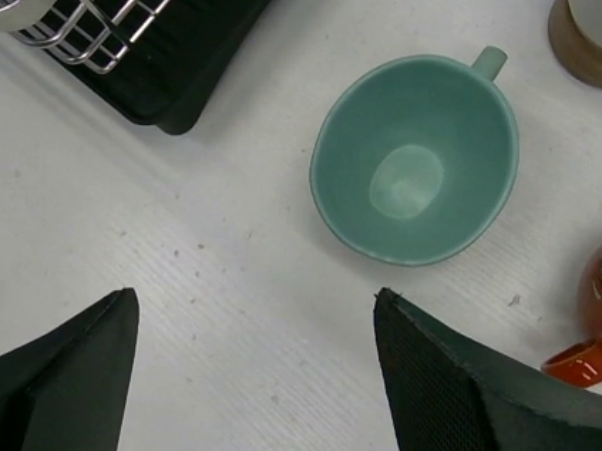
**Question:** To keep the teal-green mug @ (414, 158) in the shot while discarding one half, right or left, which half goes?
A. left B. right
**Answer:** A.

**Question:** Scanning this image right to left, as in Arabic, would you reach the teal-green mug @ (414, 158) before or after the centre?
A. after B. before
**Answer:** B.

